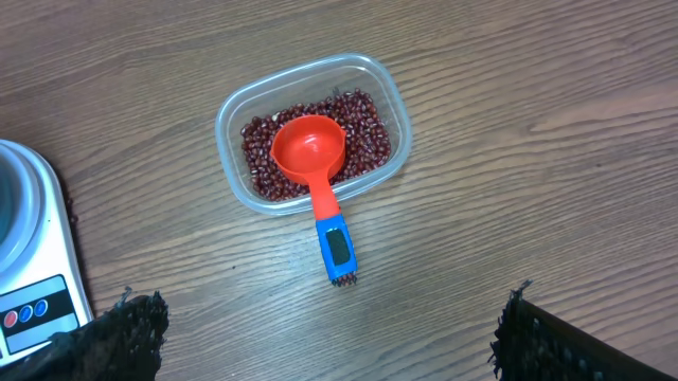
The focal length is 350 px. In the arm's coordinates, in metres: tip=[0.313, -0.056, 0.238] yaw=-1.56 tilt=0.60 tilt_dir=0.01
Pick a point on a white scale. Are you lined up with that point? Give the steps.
White scale: pixel (46, 310)
Spot straight below the gripper: (337, 274)
Offset right in the picture: about -0.271 m
Offset up in the picture: about -0.041 m
Picture right, in the arm's axes = (cos(yaw), sin(yaw)) = (cos(-1.56), sin(-1.56)) = (0.011, -1.000)
Picture up, in the arm's axes = (-sin(yaw), cos(yaw)) = (1.000, 0.011)
Move = offset right * picture right + offset up * picture up = -0.271 * (0.011, -1.000) + (-0.041) * (1.000, 0.011) = (-0.044, 0.271) m
Target = tip + move = (0.313, -0.056) + (-0.044, 0.271) = (0.269, 0.215) m
Distance to move = sqrt((-0.044)^2 + 0.271^2) = 0.275 m
Lined up (within 0.02 m)? 0.275 >= 0.02, so no
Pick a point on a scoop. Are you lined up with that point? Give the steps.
Scoop: pixel (309, 142)
Spot straight below the gripper: (337, 274)
Offset right in the picture: about -0.026 m
Offset up in the picture: about 0.116 m
Picture right, in the arm's axes = (cos(yaw), sin(yaw)) = (cos(-1.56), sin(-1.56)) = (0.011, -1.000)
Picture up, in the arm's axes = (-sin(yaw), cos(yaw)) = (1.000, 0.011)
Move = offset right * picture right + offset up * picture up = -0.026 * (0.011, -1.000) + 0.116 * (1.000, 0.011) = (0.116, 0.027) m
Target = tip + move = (0.313, -0.056) + (0.116, 0.027) = (0.429, -0.029) m
Distance to move = sqrt(0.116^2 + 0.027^2) = 0.119 m
Lined up (within 0.02 m)? 0.119 >= 0.02, so no
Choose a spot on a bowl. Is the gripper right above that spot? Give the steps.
Bowl: pixel (304, 84)
Spot straight below the gripper: (337, 274)
Offset right in the picture: about -0.029 m
Offset up in the picture: about 0.163 m
Picture right, in the arm's axes = (cos(yaw), sin(yaw)) = (cos(-1.56), sin(-1.56)) = (0.011, -1.000)
Picture up, in the arm's axes = (-sin(yaw), cos(yaw)) = (1.000, 0.011)
Move = offset right * picture right + offset up * picture up = -0.029 * (0.011, -1.000) + 0.163 * (1.000, 0.011) = (0.163, 0.031) m
Target = tip + move = (0.313, -0.056) + (0.163, 0.031) = (0.476, -0.025) m
Distance to move = sqrt(0.163^2 + 0.031^2) = 0.166 m
Lined up (within 0.02 m)? 0.166 >= 0.02, so no
